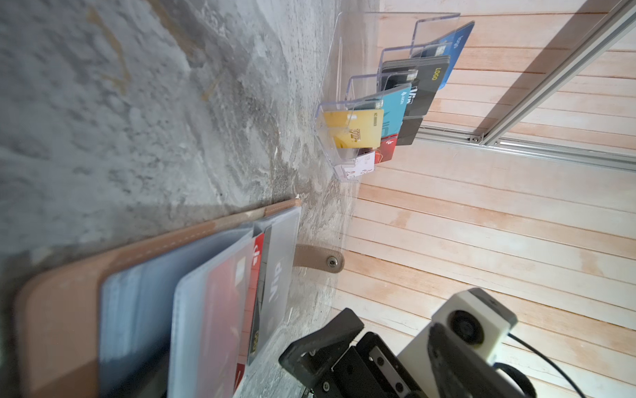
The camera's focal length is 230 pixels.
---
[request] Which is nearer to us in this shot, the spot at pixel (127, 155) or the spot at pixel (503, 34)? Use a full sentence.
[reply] Of the spot at pixel (127, 155) and the spot at pixel (503, 34), the one in front from the camera's view is the spot at pixel (127, 155).
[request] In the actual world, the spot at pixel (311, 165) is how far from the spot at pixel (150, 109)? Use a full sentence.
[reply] As the crow flies, the spot at pixel (311, 165) to the spot at pixel (150, 109) is 16.7 cm.
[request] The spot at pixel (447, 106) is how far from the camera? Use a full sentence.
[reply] From the viewpoint of this photo, the spot at pixel (447, 106) is 72.8 cm away.
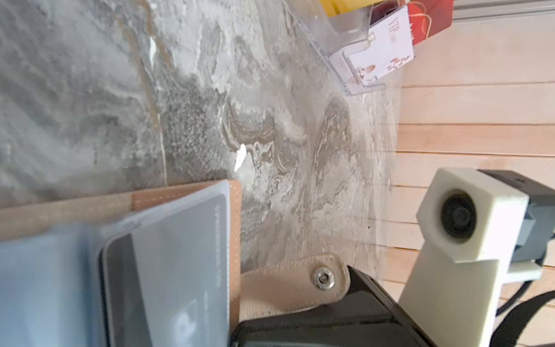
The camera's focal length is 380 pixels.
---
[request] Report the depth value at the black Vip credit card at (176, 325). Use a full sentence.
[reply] From the viewpoint of this photo, the black Vip credit card at (176, 325) is 11.1 cm away.
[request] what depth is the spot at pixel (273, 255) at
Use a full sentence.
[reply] In this image, the depth of the spot at pixel (273, 255) is roughly 20.5 cm.
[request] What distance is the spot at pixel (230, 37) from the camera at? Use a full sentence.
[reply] Measured from the camera, the spot at pixel (230, 37) is 15.3 cm away.
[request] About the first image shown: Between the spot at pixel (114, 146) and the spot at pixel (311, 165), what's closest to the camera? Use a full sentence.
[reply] Out of the spot at pixel (114, 146) and the spot at pixel (311, 165), closest to the camera is the spot at pixel (114, 146).
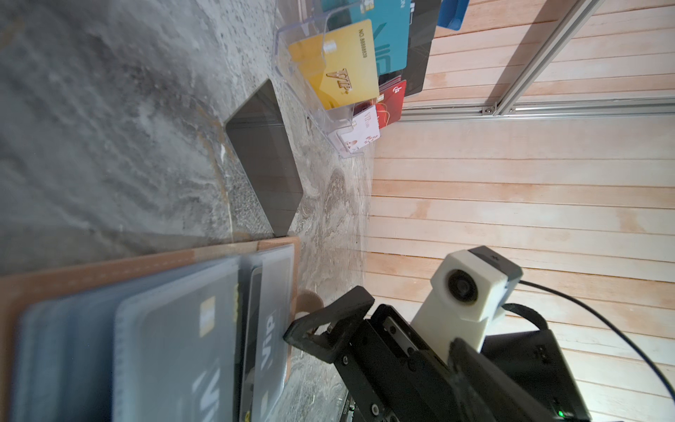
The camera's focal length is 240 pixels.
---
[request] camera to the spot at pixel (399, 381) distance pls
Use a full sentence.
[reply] The depth of the spot at pixel (399, 381) is 17.6 cm.
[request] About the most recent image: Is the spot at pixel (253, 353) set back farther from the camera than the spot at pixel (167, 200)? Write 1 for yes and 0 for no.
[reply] 1
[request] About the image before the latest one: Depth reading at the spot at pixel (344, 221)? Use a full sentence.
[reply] The photo places the spot at pixel (344, 221) at a depth of 36.1 cm.
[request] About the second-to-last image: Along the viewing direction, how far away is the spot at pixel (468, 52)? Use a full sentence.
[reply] The distance between the lens and the spot at pixel (468, 52) is 79.6 cm.
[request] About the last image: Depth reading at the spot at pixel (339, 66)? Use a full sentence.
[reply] The camera is separated from the spot at pixel (339, 66) by 17.6 cm.
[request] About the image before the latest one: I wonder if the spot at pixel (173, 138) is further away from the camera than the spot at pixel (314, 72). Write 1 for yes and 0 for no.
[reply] 0
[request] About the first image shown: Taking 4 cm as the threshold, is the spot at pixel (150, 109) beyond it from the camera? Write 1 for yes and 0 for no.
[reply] 1
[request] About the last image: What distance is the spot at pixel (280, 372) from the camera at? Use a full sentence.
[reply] Along the camera's viewing axis, the spot at pixel (280, 372) is 15.9 cm out.
